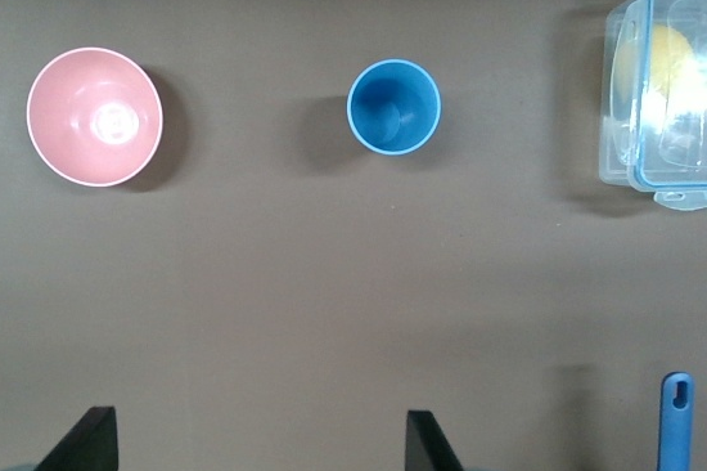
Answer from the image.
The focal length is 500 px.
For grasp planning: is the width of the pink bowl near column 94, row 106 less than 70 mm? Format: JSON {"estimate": false}
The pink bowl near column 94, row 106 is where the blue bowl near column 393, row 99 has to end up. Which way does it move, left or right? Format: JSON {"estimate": "left"}
